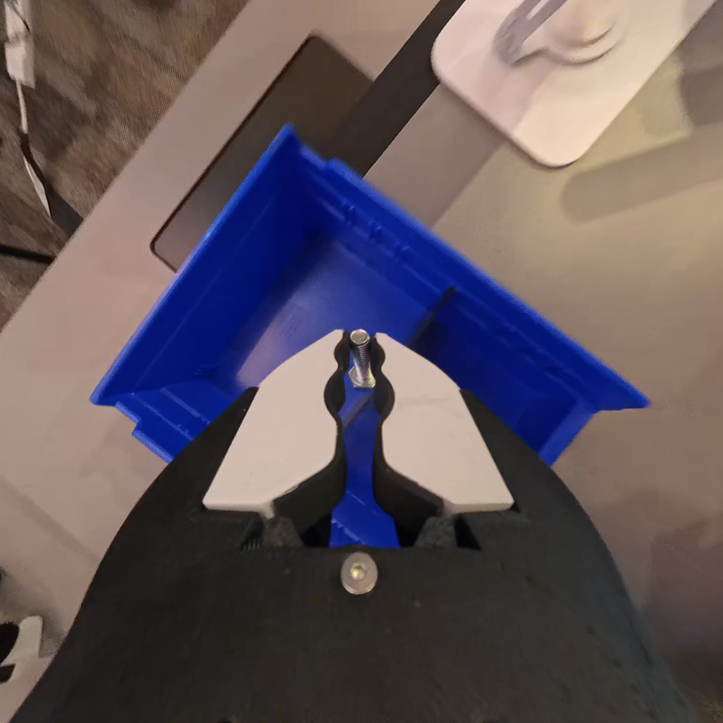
What distance separates the spot at x=607, y=342 from the camera? Roughly is fine.
I'd estimate 0.28 meters.
What is the true 3D distance from the spot at x=172, y=281 to the spot at x=607, y=342? Roughly is fine.
The distance is about 0.36 meters.
What distance separates the spot at x=103, y=110 from the camera? Roughly is fine.
Maybe 1.04 meters.
Quick one: the spot at x=8, y=473 or the spot at x=0, y=314, which is farther out from the camera?
The spot at x=0, y=314 sits farther back.
In terms of distance from the camera, does the spot at x=199, y=224 exceed the spot at x=172, y=281?
Yep
